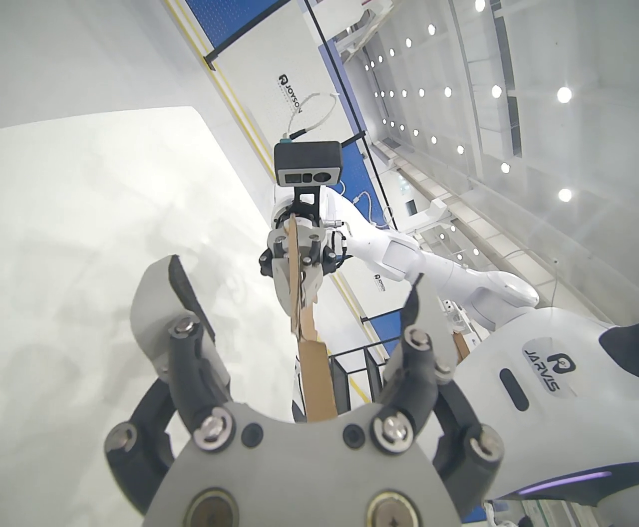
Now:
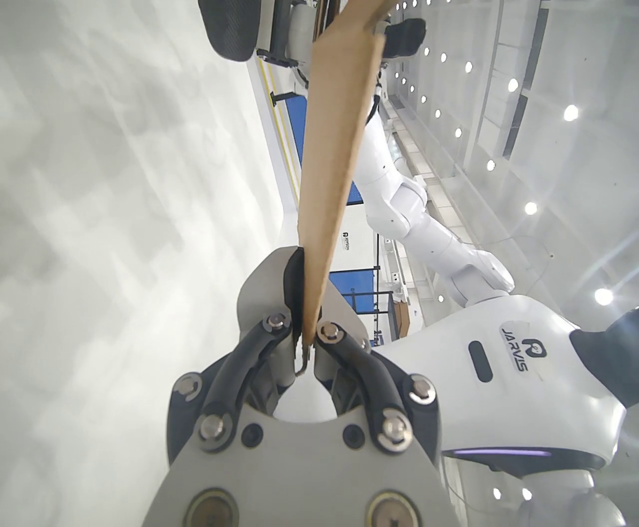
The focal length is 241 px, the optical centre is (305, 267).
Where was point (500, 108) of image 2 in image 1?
[492, 114]
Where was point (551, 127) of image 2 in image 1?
[551, 114]
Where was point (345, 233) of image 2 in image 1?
[377, 276]
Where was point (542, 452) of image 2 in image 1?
[602, 473]
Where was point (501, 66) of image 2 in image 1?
[479, 80]
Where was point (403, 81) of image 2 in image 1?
[392, 124]
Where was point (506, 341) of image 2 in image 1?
[532, 363]
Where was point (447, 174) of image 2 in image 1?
[464, 189]
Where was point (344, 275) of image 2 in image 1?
[387, 317]
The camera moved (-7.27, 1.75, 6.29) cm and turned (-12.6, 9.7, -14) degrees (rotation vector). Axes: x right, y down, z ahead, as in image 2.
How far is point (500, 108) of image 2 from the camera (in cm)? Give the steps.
Match in image 1: (492, 114)
Lens distortion: too large to triangulate
Estimated depth ≈ 378.2 cm
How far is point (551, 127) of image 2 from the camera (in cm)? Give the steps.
Match in image 1: (551, 114)
Lens distortion: too large to triangulate
Estimated depth ≈ 299.5 cm
